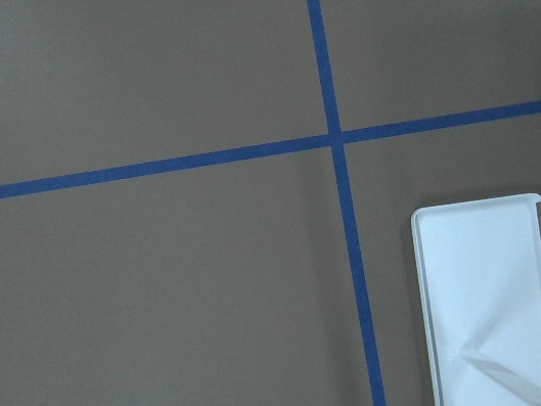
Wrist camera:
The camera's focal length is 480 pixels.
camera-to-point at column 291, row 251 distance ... 38cm.
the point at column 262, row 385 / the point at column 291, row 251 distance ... 11cm.
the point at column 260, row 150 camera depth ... 38cm.
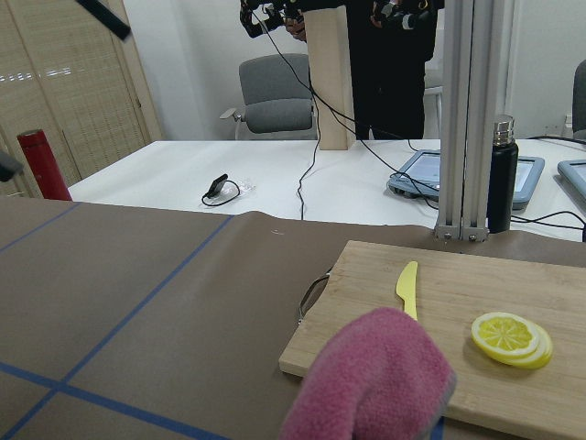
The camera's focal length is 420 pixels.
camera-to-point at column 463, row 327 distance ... 45cm.
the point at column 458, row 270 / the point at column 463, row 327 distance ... 10cm.
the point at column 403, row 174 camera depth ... 102cm.
